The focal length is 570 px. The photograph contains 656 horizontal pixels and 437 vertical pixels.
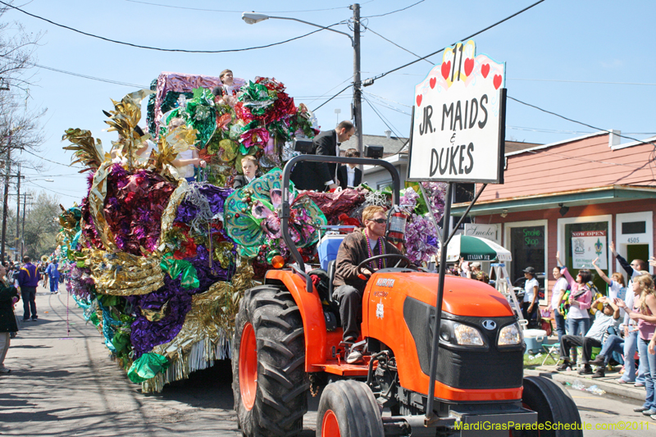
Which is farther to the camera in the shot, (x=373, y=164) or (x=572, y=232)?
(x=572, y=232)

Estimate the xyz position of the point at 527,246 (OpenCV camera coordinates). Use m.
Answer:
(5.61, 0.78, 15.91)

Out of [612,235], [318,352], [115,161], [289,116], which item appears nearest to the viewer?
[318,352]

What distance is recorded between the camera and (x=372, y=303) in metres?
4.11

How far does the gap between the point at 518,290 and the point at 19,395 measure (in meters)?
11.8

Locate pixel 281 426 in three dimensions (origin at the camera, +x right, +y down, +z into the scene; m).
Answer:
(-0.37, 1.66, 4.52)

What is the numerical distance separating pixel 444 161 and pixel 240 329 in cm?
288

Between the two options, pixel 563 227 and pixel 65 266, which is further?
pixel 563 227

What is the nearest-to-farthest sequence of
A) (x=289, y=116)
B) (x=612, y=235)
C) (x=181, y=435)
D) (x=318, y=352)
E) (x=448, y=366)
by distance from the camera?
(x=448, y=366)
(x=318, y=352)
(x=181, y=435)
(x=289, y=116)
(x=612, y=235)

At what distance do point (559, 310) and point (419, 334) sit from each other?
8.51 m

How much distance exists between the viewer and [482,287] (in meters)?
3.77

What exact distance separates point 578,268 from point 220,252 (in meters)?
11.0

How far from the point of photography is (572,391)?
27.5ft

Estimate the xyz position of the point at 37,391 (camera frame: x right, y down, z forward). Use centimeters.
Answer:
(-371, 221, 723)

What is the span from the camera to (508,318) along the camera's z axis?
3479 mm

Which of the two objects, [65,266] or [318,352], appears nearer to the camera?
[318,352]

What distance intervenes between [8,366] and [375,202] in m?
7.06

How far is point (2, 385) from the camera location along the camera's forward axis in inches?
300

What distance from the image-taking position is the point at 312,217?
565 cm

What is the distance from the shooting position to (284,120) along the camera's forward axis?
7762mm

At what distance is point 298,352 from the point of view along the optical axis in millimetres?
4477

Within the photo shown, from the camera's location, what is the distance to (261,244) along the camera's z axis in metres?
5.98

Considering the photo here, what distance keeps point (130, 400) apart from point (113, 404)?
0.71 ft
